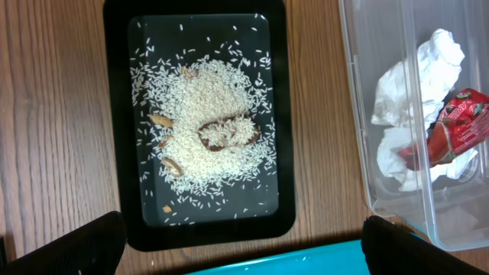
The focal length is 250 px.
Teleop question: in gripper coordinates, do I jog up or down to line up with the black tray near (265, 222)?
down
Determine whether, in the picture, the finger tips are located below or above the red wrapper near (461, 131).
below
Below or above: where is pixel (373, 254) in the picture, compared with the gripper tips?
below
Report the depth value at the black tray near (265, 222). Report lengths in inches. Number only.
12.3
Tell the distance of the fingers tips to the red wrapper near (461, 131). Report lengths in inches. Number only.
13.4
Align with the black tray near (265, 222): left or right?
right
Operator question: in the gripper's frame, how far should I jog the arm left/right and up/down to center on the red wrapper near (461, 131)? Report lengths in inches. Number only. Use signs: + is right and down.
(10.5, 2.1)
